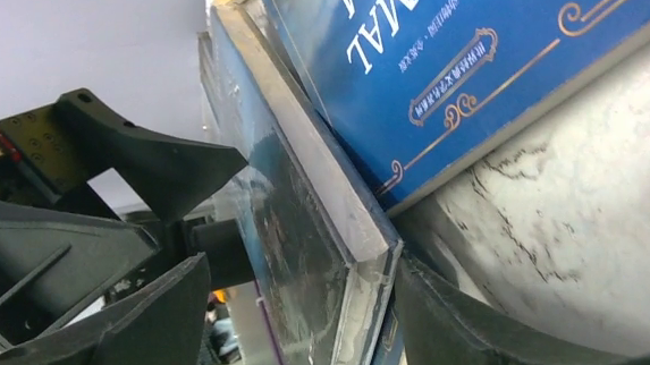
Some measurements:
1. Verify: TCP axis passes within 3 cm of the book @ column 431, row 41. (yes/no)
No.
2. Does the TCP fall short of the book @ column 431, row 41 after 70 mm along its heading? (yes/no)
No.
